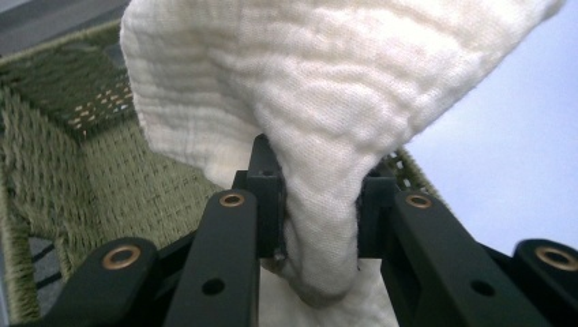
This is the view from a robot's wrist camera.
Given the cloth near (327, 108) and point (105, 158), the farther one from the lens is point (105, 158).
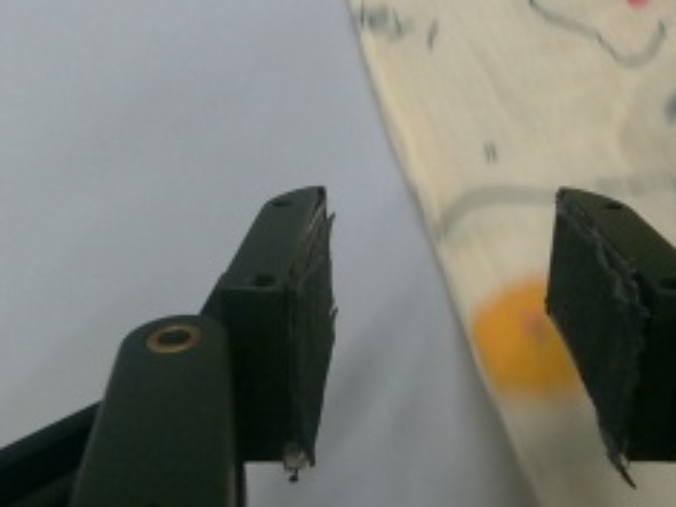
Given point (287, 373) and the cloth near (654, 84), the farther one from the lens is the cloth near (654, 84).
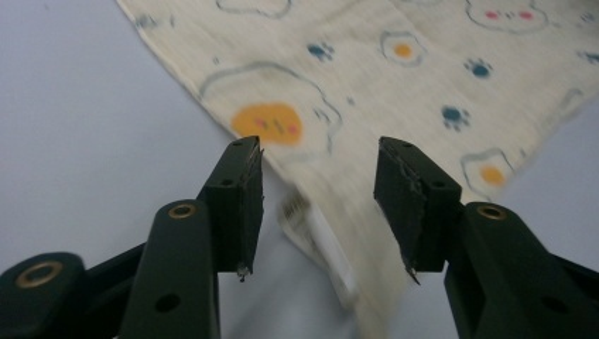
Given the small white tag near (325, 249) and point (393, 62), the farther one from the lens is point (393, 62).
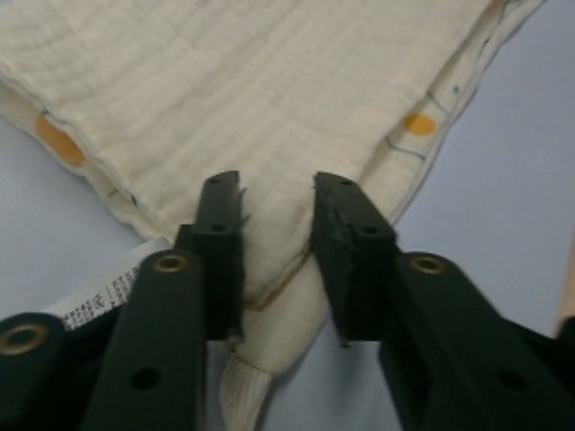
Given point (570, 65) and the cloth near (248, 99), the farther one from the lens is point (570, 65).
